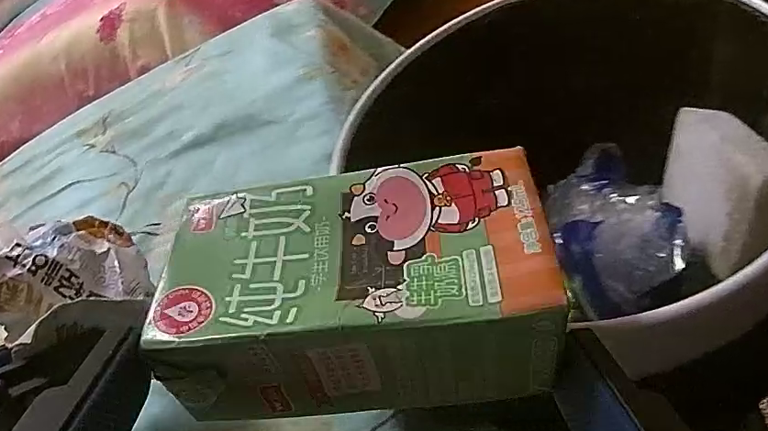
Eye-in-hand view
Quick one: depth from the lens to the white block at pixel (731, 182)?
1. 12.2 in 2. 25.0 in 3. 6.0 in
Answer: 3
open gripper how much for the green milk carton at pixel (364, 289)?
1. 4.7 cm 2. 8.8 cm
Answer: 1
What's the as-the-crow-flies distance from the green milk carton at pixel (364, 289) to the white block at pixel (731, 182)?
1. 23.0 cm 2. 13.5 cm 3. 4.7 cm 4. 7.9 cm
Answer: 2
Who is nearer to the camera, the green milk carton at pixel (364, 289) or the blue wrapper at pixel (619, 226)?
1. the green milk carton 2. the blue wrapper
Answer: 1
